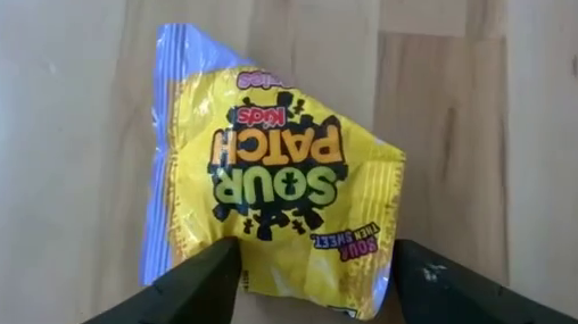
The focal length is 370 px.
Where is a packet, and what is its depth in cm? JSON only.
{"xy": [274, 175], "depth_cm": 9.2}
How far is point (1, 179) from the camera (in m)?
0.110
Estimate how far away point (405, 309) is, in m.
0.095
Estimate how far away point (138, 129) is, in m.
0.111
